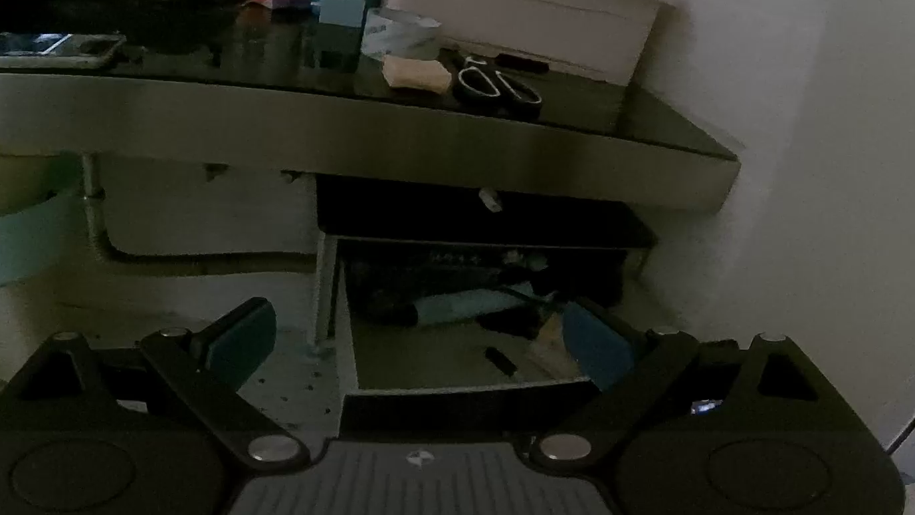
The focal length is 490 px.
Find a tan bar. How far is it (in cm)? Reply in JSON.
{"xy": [418, 73], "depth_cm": 42.2}
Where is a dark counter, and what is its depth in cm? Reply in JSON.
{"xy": [315, 116], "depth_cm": 38.6}
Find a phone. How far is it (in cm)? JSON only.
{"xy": [50, 51], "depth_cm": 32.5}
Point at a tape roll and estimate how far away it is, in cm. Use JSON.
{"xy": [399, 33], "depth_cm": 47.4}
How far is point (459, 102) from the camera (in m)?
0.43
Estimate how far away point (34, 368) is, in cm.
6.7
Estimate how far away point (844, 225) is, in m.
0.36
